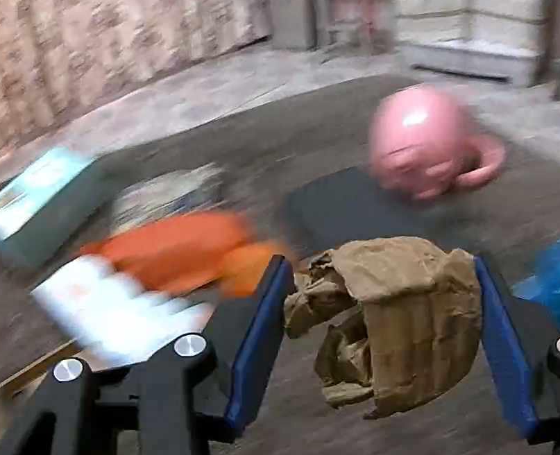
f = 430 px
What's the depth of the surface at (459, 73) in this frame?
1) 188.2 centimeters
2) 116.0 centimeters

1) 188.2 centimeters

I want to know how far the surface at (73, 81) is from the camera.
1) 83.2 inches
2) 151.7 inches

1) 83.2 inches

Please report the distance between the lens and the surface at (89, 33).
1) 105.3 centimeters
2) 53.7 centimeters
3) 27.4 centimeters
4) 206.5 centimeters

4) 206.5 centimeters

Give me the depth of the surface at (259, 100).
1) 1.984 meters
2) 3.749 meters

1) 1.984 meters

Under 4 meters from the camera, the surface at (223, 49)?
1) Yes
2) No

1) Yes

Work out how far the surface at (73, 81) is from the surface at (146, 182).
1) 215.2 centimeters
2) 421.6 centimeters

1) 215.2 centimeters

